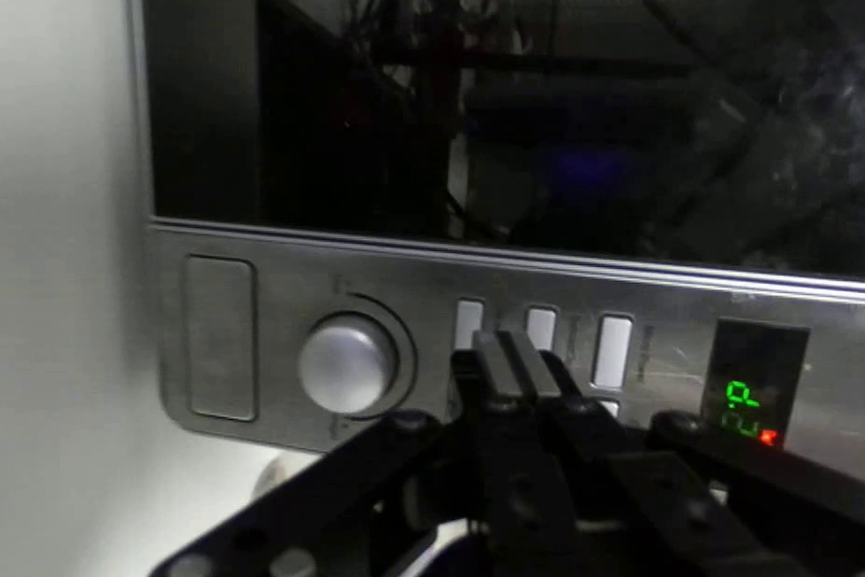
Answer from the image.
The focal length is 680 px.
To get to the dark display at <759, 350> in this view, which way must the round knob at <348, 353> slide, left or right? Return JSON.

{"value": "right"}

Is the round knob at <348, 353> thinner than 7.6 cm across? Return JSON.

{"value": true}

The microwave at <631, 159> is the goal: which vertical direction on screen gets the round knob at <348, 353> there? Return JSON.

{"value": "up"}

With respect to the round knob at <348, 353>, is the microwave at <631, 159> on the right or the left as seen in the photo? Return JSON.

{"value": "right"}

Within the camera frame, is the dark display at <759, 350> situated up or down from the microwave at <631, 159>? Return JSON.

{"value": "down"}

